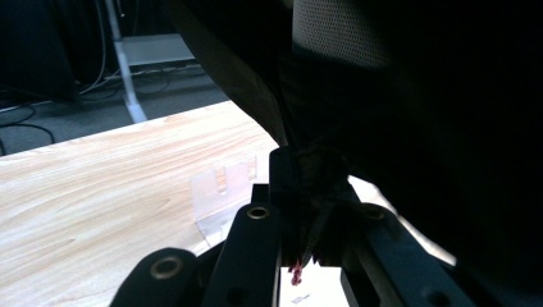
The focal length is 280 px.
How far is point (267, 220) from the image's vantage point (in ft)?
0.226

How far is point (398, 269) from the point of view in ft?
0.186

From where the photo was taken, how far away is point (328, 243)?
0.082 metres

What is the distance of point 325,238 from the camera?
8.2 cm

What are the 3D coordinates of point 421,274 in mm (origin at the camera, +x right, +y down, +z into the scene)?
(30, 24, 56)

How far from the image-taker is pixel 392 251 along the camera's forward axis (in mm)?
61

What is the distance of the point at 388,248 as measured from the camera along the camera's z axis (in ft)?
0.203

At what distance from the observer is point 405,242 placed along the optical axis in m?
0.064

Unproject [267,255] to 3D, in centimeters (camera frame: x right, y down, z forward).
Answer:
(-0.1, 2.1, 5.9)

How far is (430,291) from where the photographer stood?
2.04 inches

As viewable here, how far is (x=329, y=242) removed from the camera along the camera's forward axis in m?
0.082

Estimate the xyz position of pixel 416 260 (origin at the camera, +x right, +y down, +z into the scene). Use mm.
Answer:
(31, 23, 59)
